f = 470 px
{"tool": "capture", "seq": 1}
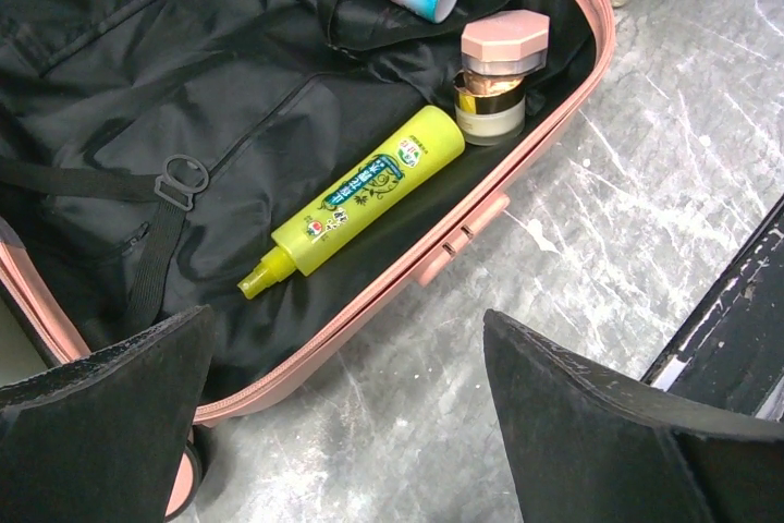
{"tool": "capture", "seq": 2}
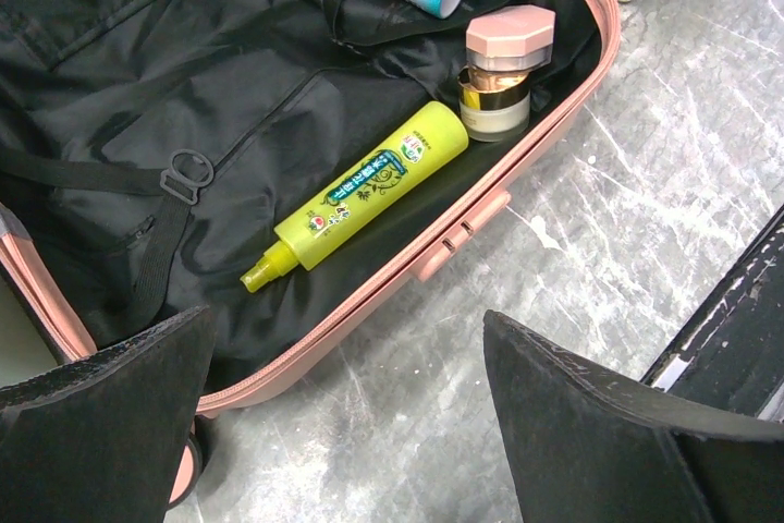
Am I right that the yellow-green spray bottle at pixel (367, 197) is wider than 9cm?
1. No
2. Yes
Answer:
1. No
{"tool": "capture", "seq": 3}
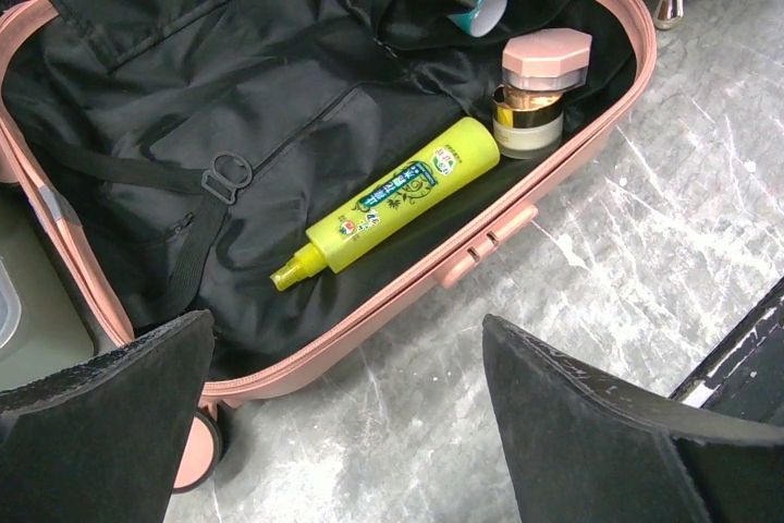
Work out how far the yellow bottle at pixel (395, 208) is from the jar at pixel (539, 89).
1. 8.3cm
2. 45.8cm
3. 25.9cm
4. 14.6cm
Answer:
4. 14.6cm
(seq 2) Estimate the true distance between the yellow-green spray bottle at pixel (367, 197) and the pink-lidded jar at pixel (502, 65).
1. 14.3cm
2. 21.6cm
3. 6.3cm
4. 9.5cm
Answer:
1. 14.3cm
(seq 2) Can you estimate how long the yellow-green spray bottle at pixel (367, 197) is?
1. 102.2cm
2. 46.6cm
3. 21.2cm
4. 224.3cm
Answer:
3. 21.2cm
